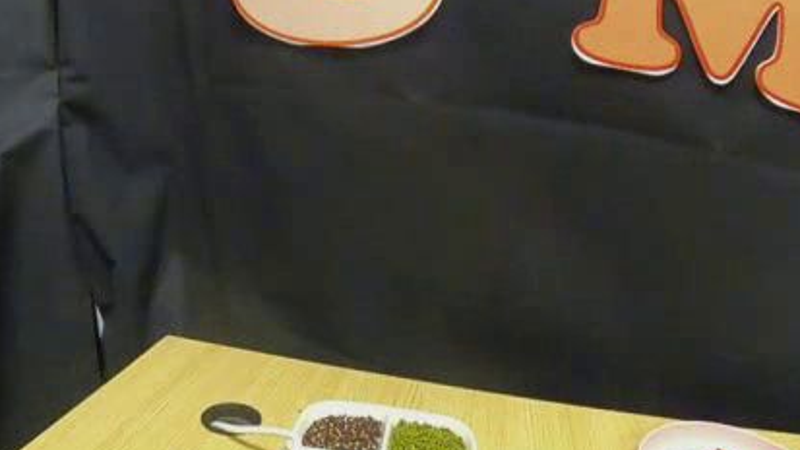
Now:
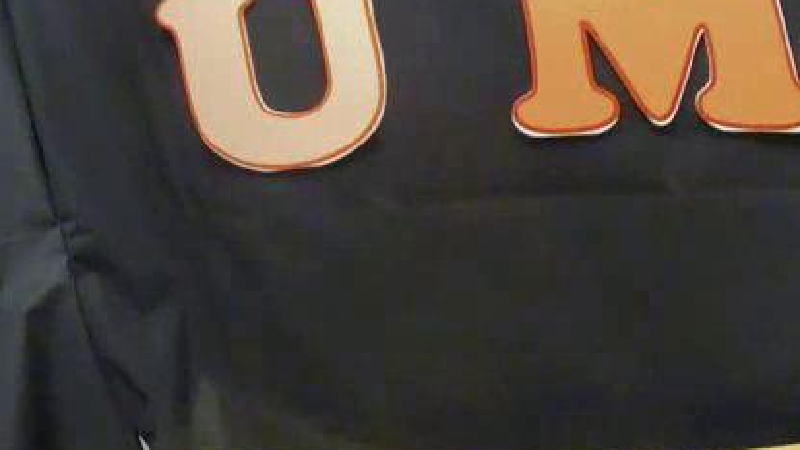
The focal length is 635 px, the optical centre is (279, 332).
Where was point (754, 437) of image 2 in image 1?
[741, 418]
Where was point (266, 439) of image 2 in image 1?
[235, 325]
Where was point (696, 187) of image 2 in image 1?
[737, 152]
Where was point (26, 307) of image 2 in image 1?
[3, 147]
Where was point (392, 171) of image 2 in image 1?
[430, 68]
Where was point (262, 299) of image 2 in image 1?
[258, 183]
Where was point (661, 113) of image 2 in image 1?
[720, 72]
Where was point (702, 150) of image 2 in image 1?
[751, 118]
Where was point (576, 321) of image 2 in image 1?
[588, 258]
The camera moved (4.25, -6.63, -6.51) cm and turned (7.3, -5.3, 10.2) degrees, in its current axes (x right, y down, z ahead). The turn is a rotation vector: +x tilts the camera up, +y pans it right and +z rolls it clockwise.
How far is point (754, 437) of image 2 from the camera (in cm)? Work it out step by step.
Match in image 1: (741, 418)
Lens distortion: too large to triangulate
Depth by eye ≈ 63.8 cm
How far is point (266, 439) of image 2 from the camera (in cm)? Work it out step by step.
Match in image 1: (235, 325)
Lens distortion: too large to triangulate
Depth by eye ≈ 102.3 cm
